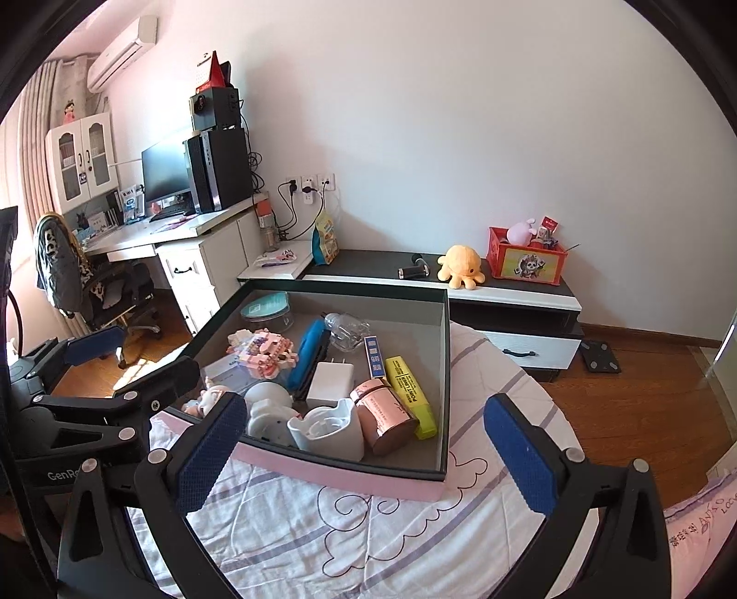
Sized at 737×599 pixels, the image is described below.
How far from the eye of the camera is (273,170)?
124.7 centimetres

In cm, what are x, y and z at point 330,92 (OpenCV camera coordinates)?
(-14.5, -99.9, 97.9)

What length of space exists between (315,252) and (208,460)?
1.235 metres

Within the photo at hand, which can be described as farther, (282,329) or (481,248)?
(481,248)

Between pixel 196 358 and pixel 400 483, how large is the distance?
0.856ft

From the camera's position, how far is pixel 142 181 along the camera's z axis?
55.73 inches

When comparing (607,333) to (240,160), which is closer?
(240,160)

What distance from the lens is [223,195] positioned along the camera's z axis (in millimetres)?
1053

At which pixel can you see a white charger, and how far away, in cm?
(330, 377), 27.8 cm

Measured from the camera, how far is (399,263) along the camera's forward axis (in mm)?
1253

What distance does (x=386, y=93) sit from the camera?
94.5 cm

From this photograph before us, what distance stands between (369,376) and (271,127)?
1355mm

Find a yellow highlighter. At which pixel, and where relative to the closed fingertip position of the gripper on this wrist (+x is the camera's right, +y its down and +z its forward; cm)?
(409, 392), offset (4.4, 3.8, 13.7)

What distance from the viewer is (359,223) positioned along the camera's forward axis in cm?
133.2

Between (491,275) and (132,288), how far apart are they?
6.314ft

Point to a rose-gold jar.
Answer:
(384, 414)

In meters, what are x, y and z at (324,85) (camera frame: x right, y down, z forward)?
(-0.177, -1.041, 0.959)

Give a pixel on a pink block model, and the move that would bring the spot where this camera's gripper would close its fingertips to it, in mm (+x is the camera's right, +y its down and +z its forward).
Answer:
[262,349], offset (-98, -4, 132)

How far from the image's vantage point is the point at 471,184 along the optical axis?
3.617 feet

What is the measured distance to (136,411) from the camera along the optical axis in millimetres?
84

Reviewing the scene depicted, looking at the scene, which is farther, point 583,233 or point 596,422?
point 583,233
